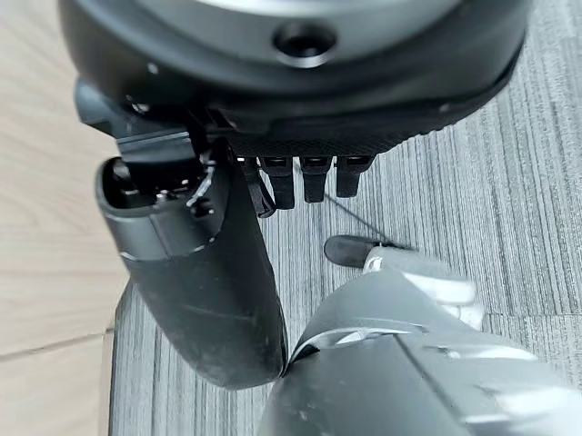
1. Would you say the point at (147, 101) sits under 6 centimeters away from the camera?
yes
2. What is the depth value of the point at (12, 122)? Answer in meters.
0.436 meters
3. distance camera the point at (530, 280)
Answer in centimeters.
51.6 centimeters
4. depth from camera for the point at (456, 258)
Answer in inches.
21.3 inches
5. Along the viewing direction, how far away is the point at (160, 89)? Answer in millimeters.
47 millimeters
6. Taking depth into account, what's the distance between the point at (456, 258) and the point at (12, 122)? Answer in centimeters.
81.4 centimeters
